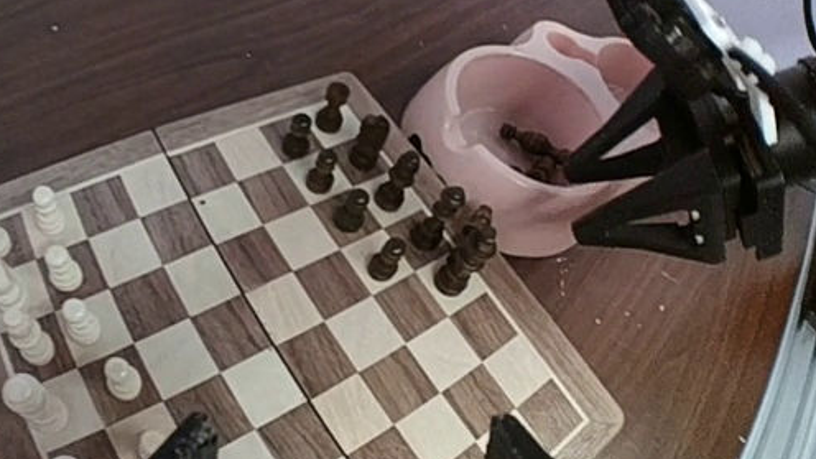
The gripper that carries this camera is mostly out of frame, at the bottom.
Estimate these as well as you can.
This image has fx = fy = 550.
**Is the pink bowl at (560, 81) leftwards compared to the claw? Yes or no?**
No

**Quick one: fingertip distance to the board at (349, 387) (metres)?**
I estimate 0.162 m.

**After going 0.25 m forward, am I still short of the pink bowl at (560, 81)? Yes or no?**
Yes

